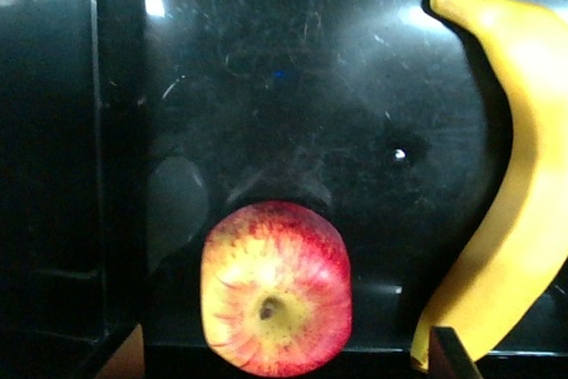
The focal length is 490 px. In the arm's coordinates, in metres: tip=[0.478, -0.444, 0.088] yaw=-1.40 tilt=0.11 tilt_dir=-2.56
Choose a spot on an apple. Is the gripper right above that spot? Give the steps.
Apple: at (275, 286)
Going straight down, the gripper lands at: (286, 314)
Error right in the image ≈ -0.005 m
Error up in the image ≈ 0.012 m
Image right, in the arm's axes = (cos(yaw), sin(yaw)) = (cos(-1.40), sin(-1.40)) = (0.170, -0.985)
Image up, in the arm's axes = (-sin(yaw), cos(yaw)) = (0.985, 0.170)
Move = error right × image right + error up × image up = -0.005 × (0.170, -0.985) + 0.012 × (0.985, 0.170) = (0.011, 0.007) m
Target = tip + move = (0.478, -0.444) + (0.011, 0.007) = (0.489, -0.437) m
Distance to move = √(0.011² + 0.007²) = 0.013 m
Lined up (within 0.02 m)? 0.013 < 0.02, so yes
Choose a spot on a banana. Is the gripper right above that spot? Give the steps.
Banana: at (533, 166)
Going straight down, the gripper lands at: (286, 314)
Error right in the image ≈ 0.110 m
Error up in the image ≈ 0.051 m
Image right, in the arm's axes = (cos(yaw), sin(yaw)) = (cos(-1.40), sin(-1.40)) = (0.170, -0.985)
Image up, in the arm's axes = (-sin(yaw), cos(yaw)) = (0.985, 0.170)
Move = error right × image right + error up × image up = 0.110 × (0.170, -0.985) + 0.051 × (0.985, 0.170) = (0.069, -0.100) m
Target = tip + move = (0.478, -0.444) + (0.069, -0.100) = (0.547, -0.544) m
Distance to move = √(0.069² + (-0.100)²) = 0.121 m
Lined up (within 0.02 m)? 0.121 ≥ 0.02, so no
